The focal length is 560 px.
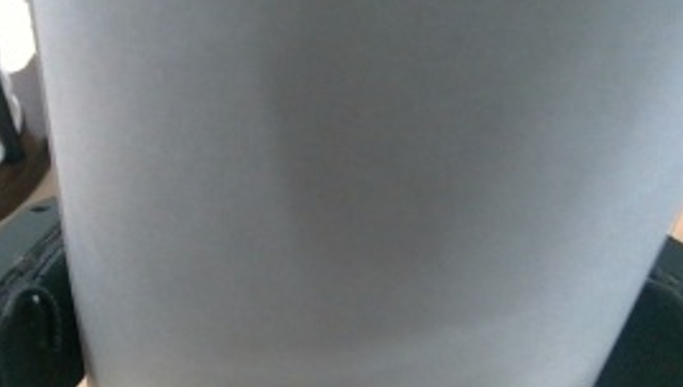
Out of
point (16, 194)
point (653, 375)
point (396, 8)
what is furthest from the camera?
point (16, 194)

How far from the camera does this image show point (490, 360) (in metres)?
0.057

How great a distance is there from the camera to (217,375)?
0.056 m

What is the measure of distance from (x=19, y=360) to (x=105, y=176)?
0.109ft

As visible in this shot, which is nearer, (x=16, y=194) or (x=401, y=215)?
(x=401, y=215)

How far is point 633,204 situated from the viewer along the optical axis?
5.5cm

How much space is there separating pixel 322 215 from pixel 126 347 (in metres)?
0.031

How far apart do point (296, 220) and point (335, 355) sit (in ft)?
0.050

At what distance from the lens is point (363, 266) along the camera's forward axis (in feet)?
0.162

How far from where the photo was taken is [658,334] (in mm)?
76

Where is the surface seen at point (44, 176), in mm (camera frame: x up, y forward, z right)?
(7, 211, -119)

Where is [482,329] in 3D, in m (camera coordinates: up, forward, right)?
(-0.013, 0.055, 0.014)

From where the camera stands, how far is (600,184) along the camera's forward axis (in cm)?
5.1

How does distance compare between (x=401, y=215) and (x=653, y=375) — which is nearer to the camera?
(x=401, y=215)

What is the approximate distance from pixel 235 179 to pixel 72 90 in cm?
1.9

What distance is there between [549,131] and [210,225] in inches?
1.15

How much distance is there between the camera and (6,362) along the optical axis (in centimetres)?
6.4

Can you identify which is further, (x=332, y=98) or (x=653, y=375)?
(x=653, y=375)

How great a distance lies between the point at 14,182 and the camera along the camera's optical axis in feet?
0.638

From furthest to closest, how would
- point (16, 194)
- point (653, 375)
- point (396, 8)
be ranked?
point (16, 194) > point (653, 375) > point (396, 8)

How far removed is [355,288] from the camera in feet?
0.166

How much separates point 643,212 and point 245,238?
3.8 centimetres

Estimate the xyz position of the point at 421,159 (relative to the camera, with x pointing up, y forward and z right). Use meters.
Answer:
(0.003, 0.045, 0.006)
